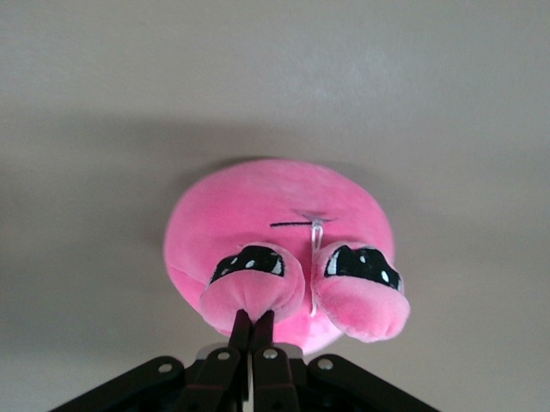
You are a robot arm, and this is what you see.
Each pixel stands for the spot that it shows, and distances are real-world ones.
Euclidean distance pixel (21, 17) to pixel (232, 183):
24.3cm
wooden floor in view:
No
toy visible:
Yes
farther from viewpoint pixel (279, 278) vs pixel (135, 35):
Pixel (135, 35)
